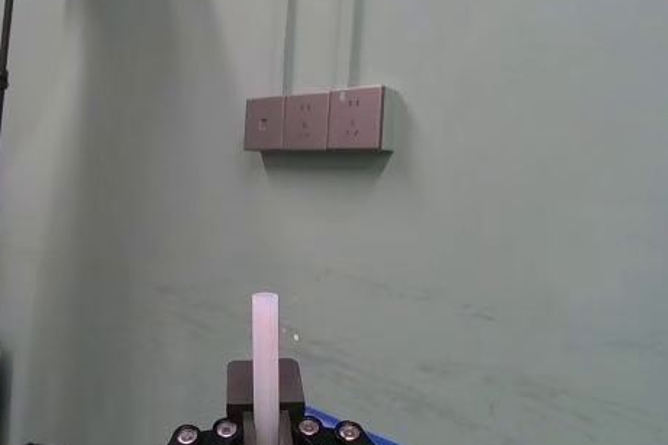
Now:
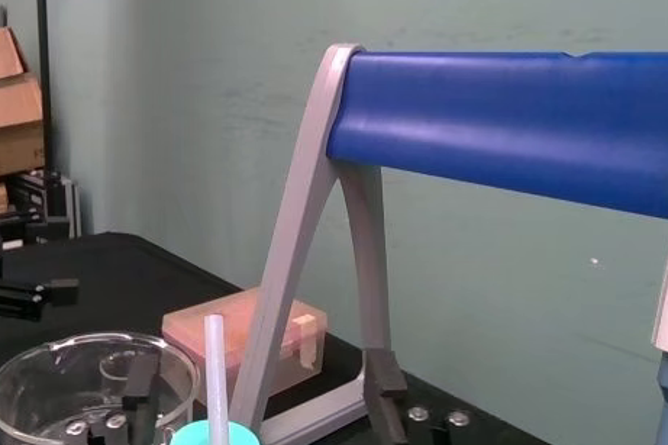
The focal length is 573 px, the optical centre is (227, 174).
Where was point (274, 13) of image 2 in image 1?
[213, 225]
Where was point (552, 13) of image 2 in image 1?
[454, 287]
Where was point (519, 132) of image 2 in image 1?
out of view
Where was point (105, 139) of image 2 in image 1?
[34, 304]
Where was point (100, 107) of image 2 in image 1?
[34, 272]
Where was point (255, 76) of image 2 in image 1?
[191, 278]
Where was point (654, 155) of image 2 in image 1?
out of view
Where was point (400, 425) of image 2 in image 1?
on the gripper
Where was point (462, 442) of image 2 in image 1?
on the gripper
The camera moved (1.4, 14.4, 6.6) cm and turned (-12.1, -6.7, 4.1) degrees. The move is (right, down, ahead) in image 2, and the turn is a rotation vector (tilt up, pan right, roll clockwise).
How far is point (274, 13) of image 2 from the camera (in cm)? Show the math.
Match in image 1: (213, 225)
Lens distortion: small
Corrected for the turn = (213, 225) rotated by (12.1, 6.7, -4.1) degrees = (280, 102)
Parallax in y = 102 − 13 = 89 px
Pixels from centre = 102 − 174 = -72 px
Depth = (focal length × move down − pixels from centre × move ahead) / parallax = (573 × 14.4 − (-72) × 6.6) / 89 = (8251.2 − (-475.2)) / 89 = 8726.4 / 89 = 98.0 cm
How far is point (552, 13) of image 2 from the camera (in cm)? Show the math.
Match in image 1: (454, 287)
Lens distortion: small
Corrected for the turn = (454, 287) rotated by (12.1, 6.7, -4.1) degrees = (535, 148)
Parallax in y = 148 − 13 = 135 px
Pixels from centre = 148 − 174 = -26 px
Depth = (focal length × move down − pixels from centre × move ahead) / parallax = (573 × 14.4 − (-26) × 6.6) / 135 = (8251.2 − (-171.6)) / 135 = 8422.8 / 135 = 62.4 cm
